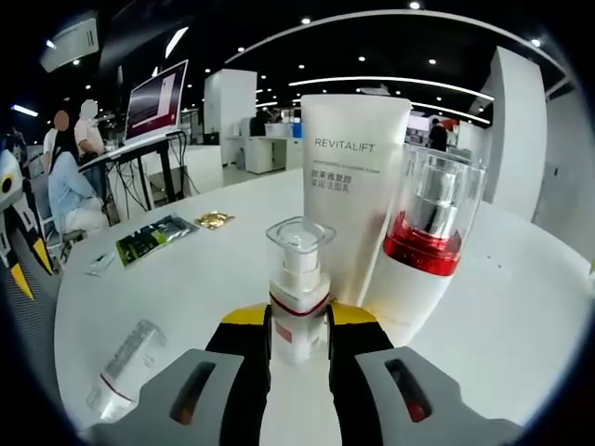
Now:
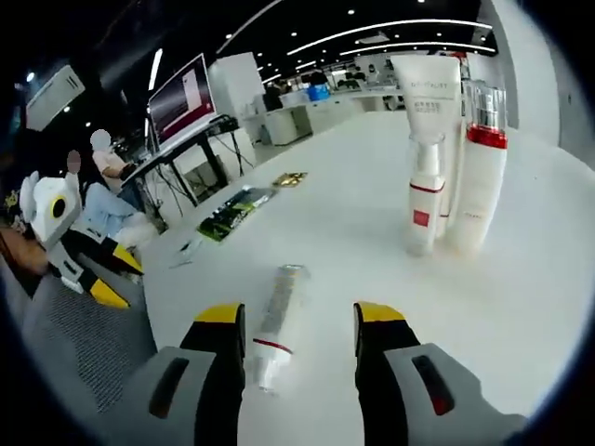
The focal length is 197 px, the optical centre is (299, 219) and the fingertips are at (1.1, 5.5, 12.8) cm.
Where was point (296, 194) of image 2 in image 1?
[211, 238]
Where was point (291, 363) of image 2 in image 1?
[130, 408]
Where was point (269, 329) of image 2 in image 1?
[111, 372]
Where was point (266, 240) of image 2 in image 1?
[158, 281]
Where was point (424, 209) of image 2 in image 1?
[286, 326]
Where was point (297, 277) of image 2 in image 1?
[147, 338]
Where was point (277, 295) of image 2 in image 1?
[124, 348]
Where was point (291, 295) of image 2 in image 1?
[134, 353]
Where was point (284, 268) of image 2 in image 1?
[140, 324]
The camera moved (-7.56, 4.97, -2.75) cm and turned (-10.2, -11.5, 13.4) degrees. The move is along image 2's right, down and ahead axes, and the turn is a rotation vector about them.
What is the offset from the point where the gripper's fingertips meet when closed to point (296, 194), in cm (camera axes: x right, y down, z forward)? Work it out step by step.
Same point in image 1: (211, 238)
Lens distortion: too large to triangulate
Depth ≈ 35.4 cm
Right of the camera = (x - centre x) × depth / focal length = (296 - 299) × 35.4 / 197 = -0.5 cm
Down from the camera = (y - centre y) × depth / focal length = (194 - 219) × 35.4 / 197 = -4.5 cm
From the fingertips = (right, down, depth) - fingertips = (-0.5, -4.5, 35.4) - (1.1, 5.5, 12.8) = (-1.6, -10.0, 22.6) cm
Is that point where the fingertips would close? no
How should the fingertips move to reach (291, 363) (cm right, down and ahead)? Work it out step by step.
Same point in image 1: (130, 408)
Lens distortion: too large to triangulate
Depth ≈ 13.0 cm
Right of the camera ≈ -0.6 cm
Down from the camera ≈ 11.9 cm
From the fingertips = (right, down, depth) - fingertips = (-0.6, 11.9, 13.0) - (1.1, 5.5, 12.8) = (-1.7, 6.4, 0.2) cm
Is that point where the fingertips would close? no
